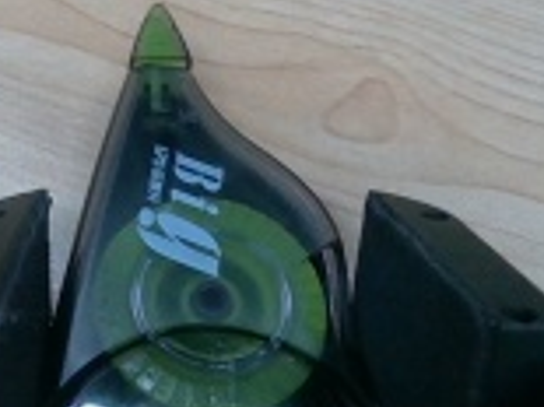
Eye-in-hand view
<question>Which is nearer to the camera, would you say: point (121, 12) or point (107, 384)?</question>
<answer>Pretty sure it's point (107, 384).</answer>
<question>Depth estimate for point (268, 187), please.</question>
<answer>9 cm.</answer>
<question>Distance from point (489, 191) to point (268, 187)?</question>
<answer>Looks like 5 cm.</answer>
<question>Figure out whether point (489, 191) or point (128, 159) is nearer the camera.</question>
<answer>The closer one is point (128, 159).</answer>
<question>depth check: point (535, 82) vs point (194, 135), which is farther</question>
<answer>Point (535, 82) is further away.</answer>
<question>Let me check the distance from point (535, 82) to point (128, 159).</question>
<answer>Around 8 cm, point to point.</answer>
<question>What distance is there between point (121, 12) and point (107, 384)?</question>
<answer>About 8 cm, straight-line.</answer>
